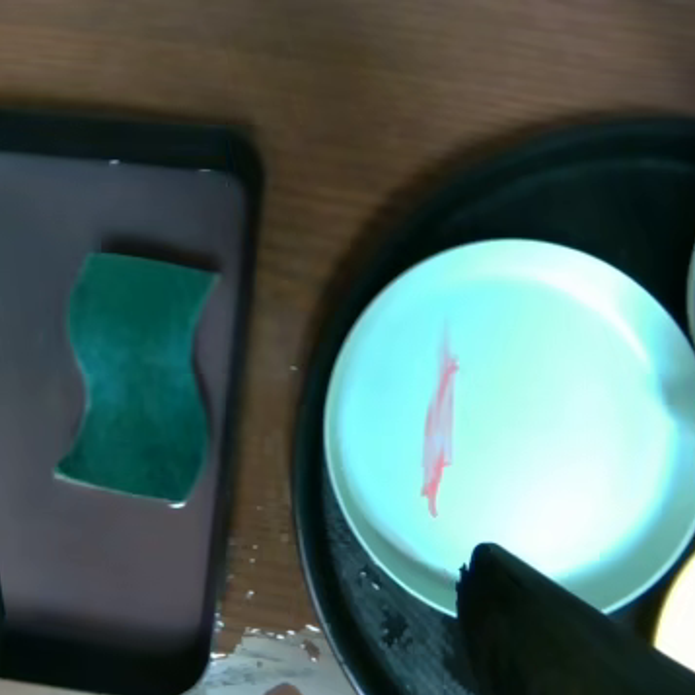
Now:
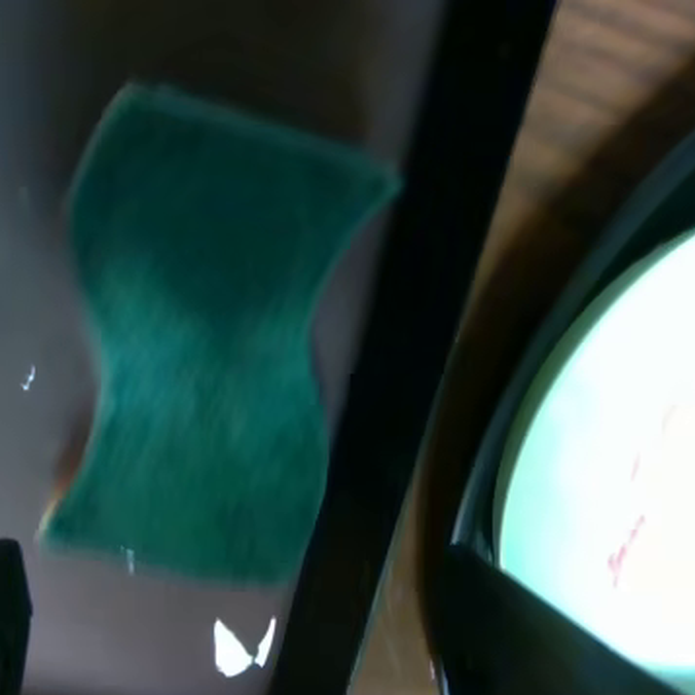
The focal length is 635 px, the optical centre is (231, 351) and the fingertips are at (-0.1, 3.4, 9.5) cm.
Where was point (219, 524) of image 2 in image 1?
[143, 457]
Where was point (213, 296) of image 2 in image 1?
[131, 338]
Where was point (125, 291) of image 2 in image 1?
[92, 341]
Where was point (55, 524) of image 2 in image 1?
[59, 467]
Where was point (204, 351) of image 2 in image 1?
[129, 365]
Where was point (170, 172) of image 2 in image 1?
[108, 284]
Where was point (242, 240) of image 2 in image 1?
[143, 311]
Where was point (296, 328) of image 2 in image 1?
[179, 354]
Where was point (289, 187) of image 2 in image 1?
[163, 285]
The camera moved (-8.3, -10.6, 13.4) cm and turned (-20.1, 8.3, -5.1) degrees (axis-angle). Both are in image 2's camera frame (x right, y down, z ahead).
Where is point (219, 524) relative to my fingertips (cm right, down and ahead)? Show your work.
Match in image 1: (143, 457)
Lens distortion: small
Without the rotation = (143, 457) rotated by (20.1, -8.3, 5.1) degrees = (46, 219)
Shift in y = 219 - 524 = -305 px
Pixels from centre = 219 - 351 = -132 px
Depth = (focal length · move down - pixels from centre · move ahead) / shift = (635 · (-10.6) - (-132) · 13.4) / (-305) = (-6731 - (-1768.8)) / (-305) = -4962.2 / (-305) = 16.3 cm
Right of the camera = (x - centre x) · depth / focal length = (219 - 231) · 16.3 / 635 = -0.3 cm
Down from the camera = (y - centre y) · depth / focal length = (524 - 351) · 16.3 / 635 = 4.4 cm
From the fingertips = (right, down, depth) - fingertips = (-0.3, 4.4, 16.3) - (-0.1, 3.4, 9.5) = (-0.2, 1.0, 6.8) cm
Between the fingers? no
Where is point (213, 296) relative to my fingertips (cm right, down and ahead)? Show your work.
Match in image 1: (131, 338)
Lens distortion: small
Without the rotation = (131, 338) rotated by (20.1, -8.3, 5.1) degrees = (34, 84)
Shift in y = 84 - 296 = -212 px
Pixels from centre = 84 - 351 = -267 px
Depth = (focal length · move down - pixels from centre · move ahead) / shift = (635 · (-10.6) - (-267) · 13.4) / (-212) = (-6731 - (-3577.8)) / (-212) = -3153.2 / (-212) = 14.9 cm
Right of the camera = (x - centre x) · depth / focal length = (213 - 231) · 14.9 / 635 = -0.4 cm
Down from the camera = (y - centre y) · depth / focal length = (296 - 351) · 14.9 / 635 = -1.3 cm
From the fingertips = (right, down, depth) - fingertips = (-0.4, -1.3, 14.9) - (-0.1, 3.4, 9.5) = (-0.3, -4.7, 5.4) cm
Between the fingers? no
